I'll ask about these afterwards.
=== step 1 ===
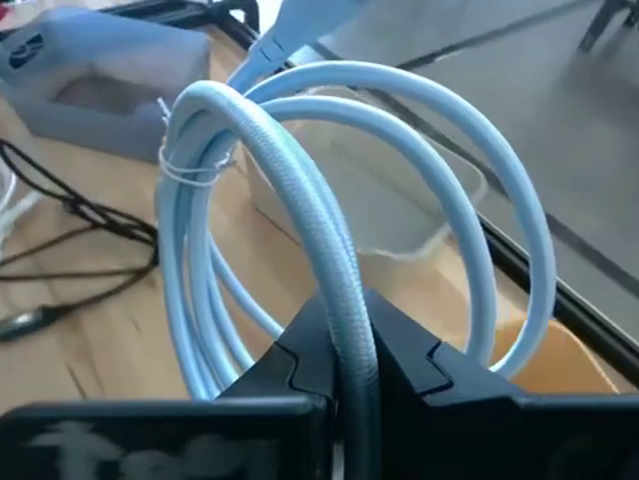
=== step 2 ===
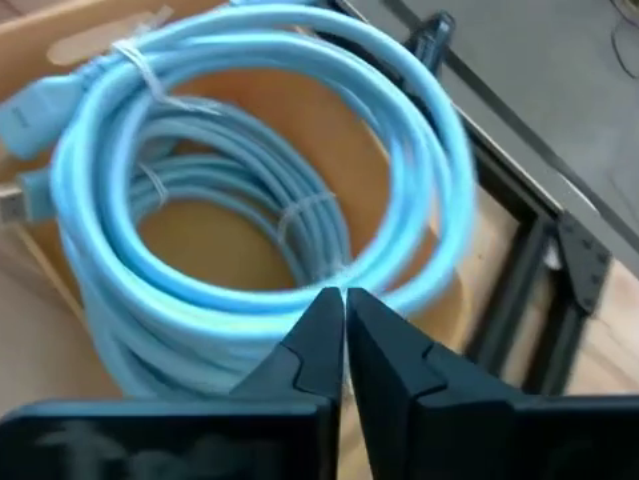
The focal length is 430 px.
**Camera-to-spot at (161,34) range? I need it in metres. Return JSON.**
{"result_m": 0.15}

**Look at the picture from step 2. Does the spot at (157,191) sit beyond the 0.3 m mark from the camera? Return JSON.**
{"result": false}

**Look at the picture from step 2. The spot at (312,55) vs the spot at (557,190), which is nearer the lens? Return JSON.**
{"result": "spot at (312,55)"}

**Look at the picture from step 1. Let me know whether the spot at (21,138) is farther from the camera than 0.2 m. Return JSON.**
{"result": true}

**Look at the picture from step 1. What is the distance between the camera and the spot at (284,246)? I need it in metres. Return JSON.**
{"result_m": 0.41}

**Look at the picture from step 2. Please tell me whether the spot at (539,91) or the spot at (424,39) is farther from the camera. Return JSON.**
{"result": "spot at (539,91)"}

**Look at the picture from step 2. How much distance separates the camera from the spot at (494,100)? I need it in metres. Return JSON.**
{"result_m": 1.53}

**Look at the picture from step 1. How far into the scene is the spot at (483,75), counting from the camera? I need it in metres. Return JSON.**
{"result_m": 2.18}

